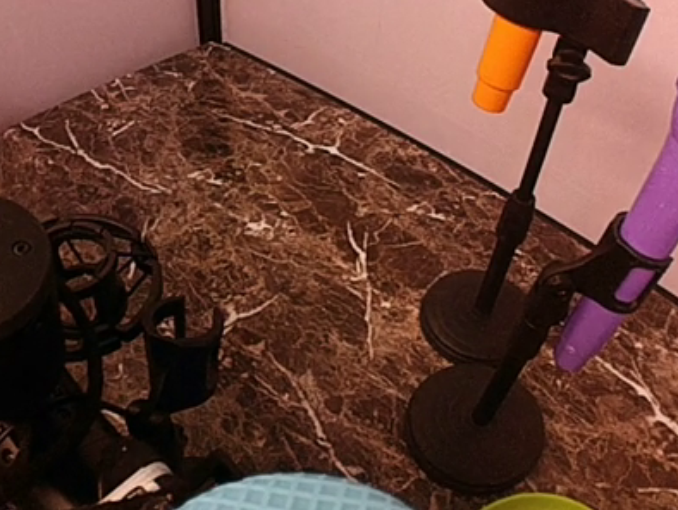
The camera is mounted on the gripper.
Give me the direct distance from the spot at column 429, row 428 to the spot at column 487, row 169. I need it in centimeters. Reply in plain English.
Estimated: 37.1cm.
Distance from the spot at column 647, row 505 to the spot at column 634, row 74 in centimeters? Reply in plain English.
38.9cm or so.
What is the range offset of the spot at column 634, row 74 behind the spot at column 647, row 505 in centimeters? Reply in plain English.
10.2cm behind.
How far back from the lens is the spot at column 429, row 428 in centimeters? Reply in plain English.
43.6cm.
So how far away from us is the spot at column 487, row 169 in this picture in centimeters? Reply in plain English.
Roughly 70.0cm.
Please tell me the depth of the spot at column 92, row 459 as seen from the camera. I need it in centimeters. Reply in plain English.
That's 19.7cm.
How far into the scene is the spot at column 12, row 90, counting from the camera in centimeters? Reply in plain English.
Somewhere near 74.0cm.
